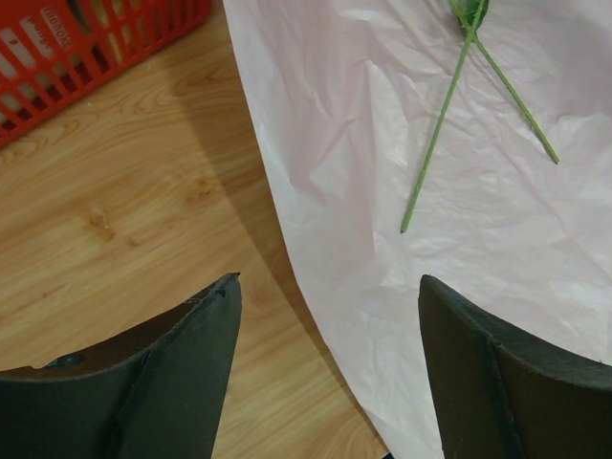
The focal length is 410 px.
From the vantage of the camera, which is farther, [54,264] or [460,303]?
[54,264]

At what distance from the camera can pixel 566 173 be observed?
40.9 cm

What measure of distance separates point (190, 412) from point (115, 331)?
273 millimetres

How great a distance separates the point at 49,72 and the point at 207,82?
12.9 centimetres

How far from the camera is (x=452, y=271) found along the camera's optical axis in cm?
37.2

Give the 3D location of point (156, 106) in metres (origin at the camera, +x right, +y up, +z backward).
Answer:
(-0.139, 0.114, -0.393)

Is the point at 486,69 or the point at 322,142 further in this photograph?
the point at 486,69

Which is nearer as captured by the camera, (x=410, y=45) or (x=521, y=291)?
(x=521, y=291)

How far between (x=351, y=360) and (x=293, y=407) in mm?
60

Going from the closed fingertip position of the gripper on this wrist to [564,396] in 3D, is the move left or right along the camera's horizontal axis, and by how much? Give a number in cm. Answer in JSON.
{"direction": "right", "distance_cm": 2.8}

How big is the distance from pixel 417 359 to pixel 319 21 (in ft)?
1.07

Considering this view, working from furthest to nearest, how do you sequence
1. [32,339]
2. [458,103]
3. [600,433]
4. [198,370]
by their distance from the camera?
1. [458,103]
2. [32,339]
3. [198,370]
4. [600,433]

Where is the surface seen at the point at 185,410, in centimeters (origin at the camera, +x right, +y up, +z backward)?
(-2.7, -4.1, -9.4)

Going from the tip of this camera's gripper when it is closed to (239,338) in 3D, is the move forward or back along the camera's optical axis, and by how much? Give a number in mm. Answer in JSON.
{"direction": "forward", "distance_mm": 194}

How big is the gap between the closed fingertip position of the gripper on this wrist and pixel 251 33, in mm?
214

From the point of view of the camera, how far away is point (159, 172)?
0.38 meters

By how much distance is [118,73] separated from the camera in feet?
1.28

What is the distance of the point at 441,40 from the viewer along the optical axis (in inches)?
17.39

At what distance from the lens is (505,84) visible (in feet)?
1.42

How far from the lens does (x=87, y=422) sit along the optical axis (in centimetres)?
5.7

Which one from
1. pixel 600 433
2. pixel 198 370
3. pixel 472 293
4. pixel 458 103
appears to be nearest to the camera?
pixel 600 433

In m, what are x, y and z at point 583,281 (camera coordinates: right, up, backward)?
(0.266, -0.050, -0.376)

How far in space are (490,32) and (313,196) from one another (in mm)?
312

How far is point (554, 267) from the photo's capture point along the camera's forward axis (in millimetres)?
381

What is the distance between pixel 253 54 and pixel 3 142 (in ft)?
0.76

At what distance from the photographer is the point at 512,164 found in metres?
0.41

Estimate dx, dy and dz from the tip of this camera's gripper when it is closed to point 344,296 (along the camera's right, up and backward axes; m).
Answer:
(0.024, -0.037, -0.194)
